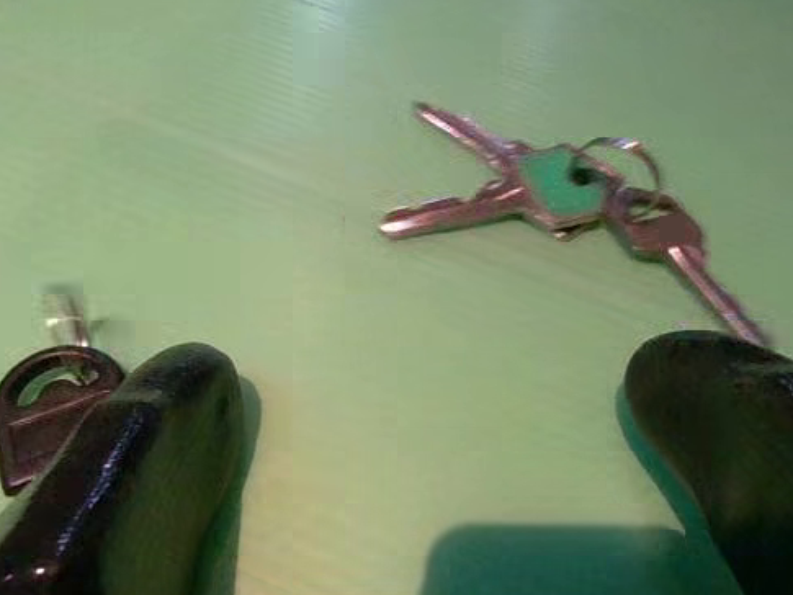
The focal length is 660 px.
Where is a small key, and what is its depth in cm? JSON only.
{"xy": [667, 237], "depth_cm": 14.0}
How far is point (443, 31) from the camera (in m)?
0.18
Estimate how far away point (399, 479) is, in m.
0.10
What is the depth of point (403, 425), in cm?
10.8
